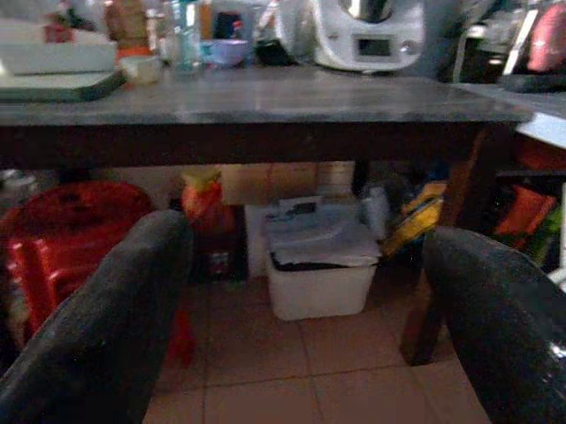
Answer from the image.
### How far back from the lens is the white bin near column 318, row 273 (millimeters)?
Approximately 1023 millimeters

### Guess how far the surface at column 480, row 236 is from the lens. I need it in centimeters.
Approximately 8.7 centimeters

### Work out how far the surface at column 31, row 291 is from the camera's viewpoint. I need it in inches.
Approximately 28.3 inches

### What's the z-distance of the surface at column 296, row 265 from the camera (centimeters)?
Approximately 101.2 centimeters

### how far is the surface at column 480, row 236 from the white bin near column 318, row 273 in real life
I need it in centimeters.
Approximately 95.1 centimeters

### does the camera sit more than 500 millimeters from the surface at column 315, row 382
Yep

